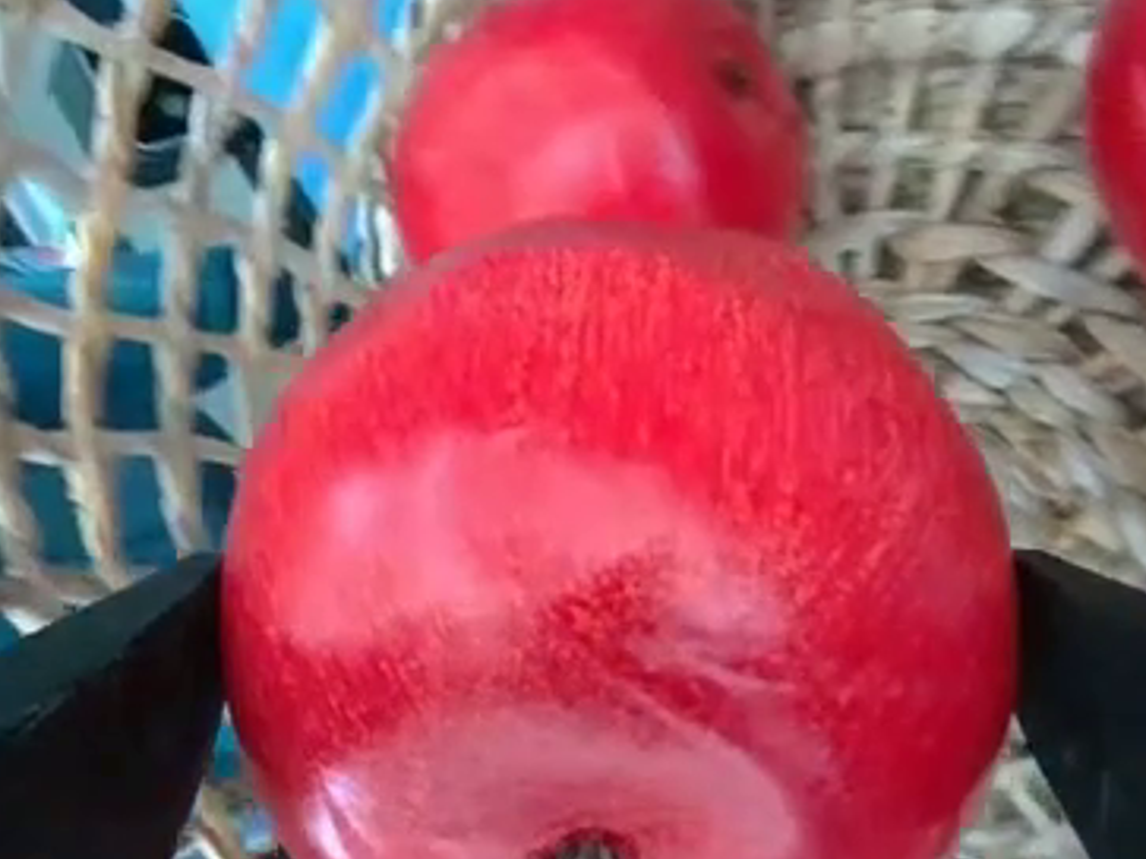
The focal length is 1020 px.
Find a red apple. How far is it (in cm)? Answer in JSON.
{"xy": [620, 611], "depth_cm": 7.9}
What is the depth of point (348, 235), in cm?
24.9
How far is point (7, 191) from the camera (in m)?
0.182
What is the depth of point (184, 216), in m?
0.211
